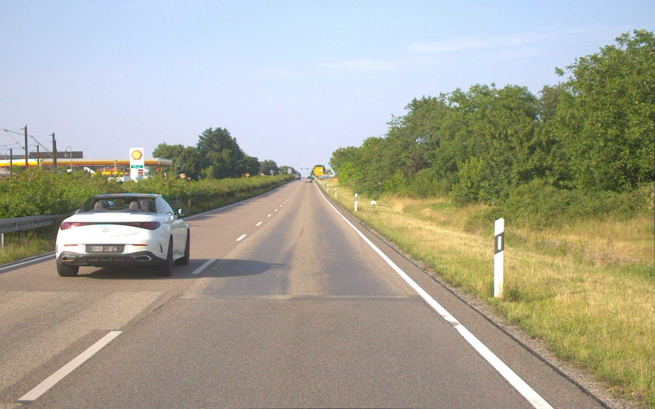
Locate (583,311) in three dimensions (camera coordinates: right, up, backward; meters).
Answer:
(3.26, -1.39, -14.77)

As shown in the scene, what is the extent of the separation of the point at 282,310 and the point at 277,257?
1067 centimetres

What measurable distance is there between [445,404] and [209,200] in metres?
62.9

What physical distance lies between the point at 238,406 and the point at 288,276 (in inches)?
457

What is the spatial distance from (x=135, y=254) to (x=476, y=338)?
280 inches

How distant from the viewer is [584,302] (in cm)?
1543

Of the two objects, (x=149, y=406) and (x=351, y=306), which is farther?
(x=351, y=306)

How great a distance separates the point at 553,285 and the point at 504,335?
21.0 ft

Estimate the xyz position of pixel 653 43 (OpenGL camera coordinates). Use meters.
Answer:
(18.31, 8.73, -65.30)

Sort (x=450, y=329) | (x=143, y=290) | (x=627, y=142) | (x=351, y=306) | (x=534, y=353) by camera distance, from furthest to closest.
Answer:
(x=627, y=142) > (x=143, y=290) > (x=351, y=306) > (x=450, y=329) > (x=534, y=353)

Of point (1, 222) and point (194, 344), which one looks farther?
point (1, 222)

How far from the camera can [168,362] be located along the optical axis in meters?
10.0

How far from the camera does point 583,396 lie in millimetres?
8594

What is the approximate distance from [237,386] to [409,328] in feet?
12.8

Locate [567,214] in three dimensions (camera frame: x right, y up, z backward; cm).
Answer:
(1056, -60, -5086)

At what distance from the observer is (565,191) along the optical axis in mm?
55590

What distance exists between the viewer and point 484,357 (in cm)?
1056

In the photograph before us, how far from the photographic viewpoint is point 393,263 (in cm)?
2312

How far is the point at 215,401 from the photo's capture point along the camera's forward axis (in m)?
8.40

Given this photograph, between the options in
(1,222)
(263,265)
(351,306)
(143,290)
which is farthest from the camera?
(1,222)

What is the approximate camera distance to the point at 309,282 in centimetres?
1854

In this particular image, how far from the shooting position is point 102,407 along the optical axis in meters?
7.99

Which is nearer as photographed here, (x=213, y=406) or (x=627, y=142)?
(x=213, y=406)
